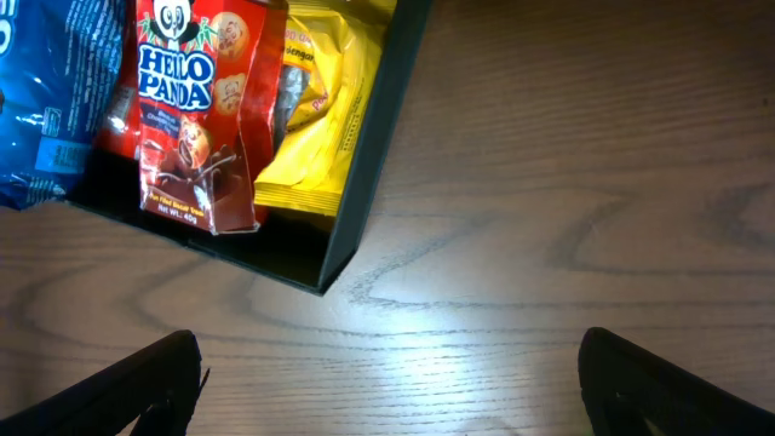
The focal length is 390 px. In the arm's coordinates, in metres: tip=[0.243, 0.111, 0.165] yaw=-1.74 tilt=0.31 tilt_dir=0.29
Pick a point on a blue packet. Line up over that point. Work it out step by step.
Blue packet: pixel (63, 34)
Going straight down, the gripper lands at: (422, 229)
Offset right in the image: about -0.169 m
Offset up in the image: about 0.107 m
Image right, in the arm's axes = (cos(yaw), sin(yaw)) = (cos(-1.74), sin(-1.74)) = (-0.168, -0.986)
Image up, in the arm's axes = (-sin(yaw), cos(yaw)) = (0.986, -0.168)
Move = offset right * image right + offset up * image up = -0.169 * (-0.168, -0.986) + 0.107 * (0.986, -0.168) = (0.134, 0.149) m
Goal = tip + move = (0.243, 0.111) + (0.134, 0.149) = (0.377, 0.260) m
Length of the move = sqrt(0.134^2 + 0.149^2) = 0.200 m
Lined up to begin with (within 0.02 m)? 0.200 >= 0.02, so no
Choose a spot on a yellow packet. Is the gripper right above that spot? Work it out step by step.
Yellow packet: pixel (321, 153)
Going straight down, the gripper lands at: (422, 229)
Offset right in the image: about -0.046 m
Offset up in the image: about 0.051 m
Image right, in the arm's axes = (cos(yaw), sin(yaw)) = (cos(-1.74), sin(-1.74)) = (-0.168, -0.986)
Image up, in the arm's axes = (-sin(yaw), cos(yaw)) = (0.986, -0.168)
Move = offset right * image right + offset up * image up = -0.046 * (-0.168, -0.986) + 0.051 * (0.986, -0.168) = (0.058, 0.037) m
Goal = tip + move = (0.243, 0.111) + (0.058, 0.037) = (0.301, 0.148) m
Length of the move = sqrt(0.058^2 + 0.037^2) = 0.069 m
Lined up (within 0.02 m)? 0.069 >= 0.02, so no
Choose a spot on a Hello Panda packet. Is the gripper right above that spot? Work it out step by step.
Hello Panda packet: pixel (211, 44)
Going straight down, the gripper lands at: (422, 229)
Offset right in the image: about -0.090 m
Offset up in the image: about 0.098 m
Image right, in the arm's axes = (cos(yaw), sin(yaw)) = (cos(-1.74), sin(-1.74)) = (-0.168, -0.986)
Image up, in the arm's axes = (-sin(yaw), cos(yaw)) = (0.986, -0.168)
Move = offset right * image right + offset up * image up = -0.090 * (-0.168, -0.986) + 0.098 * (0.986, -0.168) = (0.112, 0.072) m
Goal = tip + move = (0.243, 0.111) + (0.112, 0.072) = (0.355, 0.183) m
Length of the move = sqrt(0.112^2 + 0.072^2) = 0.133 m
Lined up (within 0.02 m)? 0.133 >= 0.02, so no
